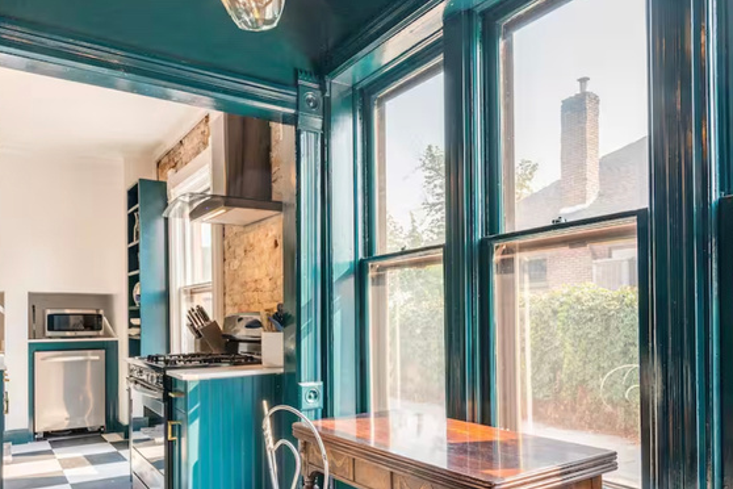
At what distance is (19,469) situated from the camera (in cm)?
503

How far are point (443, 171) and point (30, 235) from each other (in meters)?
5.29

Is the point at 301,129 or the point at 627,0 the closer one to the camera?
the point at 627,0

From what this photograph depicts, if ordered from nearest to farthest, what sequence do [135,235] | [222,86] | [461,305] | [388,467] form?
[388,467] → [461,305] → [222,86] → [135,235]

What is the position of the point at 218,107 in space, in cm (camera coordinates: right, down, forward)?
(-68, -63, 299)

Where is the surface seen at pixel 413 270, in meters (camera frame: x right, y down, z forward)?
(0.23, 0.13, 2.86)

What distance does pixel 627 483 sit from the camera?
180 centimetres

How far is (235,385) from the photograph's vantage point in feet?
10.5

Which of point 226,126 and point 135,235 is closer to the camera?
point 226,126

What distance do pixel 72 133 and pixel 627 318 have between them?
5.43 meters

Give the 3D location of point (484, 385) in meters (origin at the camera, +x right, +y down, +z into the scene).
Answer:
(0.47, 0.56, 2.30)

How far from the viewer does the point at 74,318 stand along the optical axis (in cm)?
649

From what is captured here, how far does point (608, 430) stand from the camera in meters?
1.86

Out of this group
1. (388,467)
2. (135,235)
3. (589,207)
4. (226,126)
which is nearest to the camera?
(388,467)

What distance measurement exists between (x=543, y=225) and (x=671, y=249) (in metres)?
0.58

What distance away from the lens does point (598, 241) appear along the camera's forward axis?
1.97m

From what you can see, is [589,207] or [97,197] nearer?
[589,207]

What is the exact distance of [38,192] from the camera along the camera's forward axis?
21.4 feet

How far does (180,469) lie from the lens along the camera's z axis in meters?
3.13

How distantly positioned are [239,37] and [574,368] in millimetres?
2107

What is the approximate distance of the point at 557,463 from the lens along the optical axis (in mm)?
1517

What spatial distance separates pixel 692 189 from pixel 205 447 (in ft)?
8.33

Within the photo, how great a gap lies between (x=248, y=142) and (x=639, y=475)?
300 cm
